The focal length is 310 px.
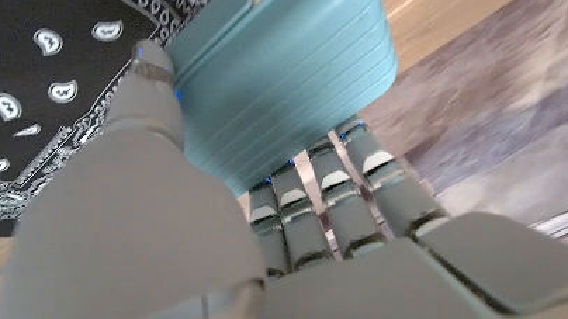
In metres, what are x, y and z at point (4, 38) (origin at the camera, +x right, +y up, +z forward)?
(-0.193, 0.076, 0.209)

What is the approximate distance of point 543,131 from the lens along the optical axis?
0.44 meters

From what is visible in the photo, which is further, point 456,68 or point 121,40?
point 456,68

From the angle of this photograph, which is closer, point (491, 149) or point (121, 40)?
point (121, 40)

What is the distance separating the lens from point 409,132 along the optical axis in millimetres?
514

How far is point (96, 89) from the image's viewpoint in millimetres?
279

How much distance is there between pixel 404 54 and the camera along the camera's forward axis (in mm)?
498

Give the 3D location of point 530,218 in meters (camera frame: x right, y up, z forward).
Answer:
(0.310, -0.071, 0.416)

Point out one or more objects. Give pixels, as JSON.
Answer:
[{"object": "teal ribbed box", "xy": [283, 62]}]

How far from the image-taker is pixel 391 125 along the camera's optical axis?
1.746 feet

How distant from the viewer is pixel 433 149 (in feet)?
1.60

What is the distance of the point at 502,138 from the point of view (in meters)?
0.45

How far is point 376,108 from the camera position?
0.55m

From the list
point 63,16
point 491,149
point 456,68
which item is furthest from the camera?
point 456,68

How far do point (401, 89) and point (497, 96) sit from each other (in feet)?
0.43

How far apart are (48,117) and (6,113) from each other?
0.03m

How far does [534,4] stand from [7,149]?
68.2 centimetres

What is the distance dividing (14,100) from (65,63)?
0.06m
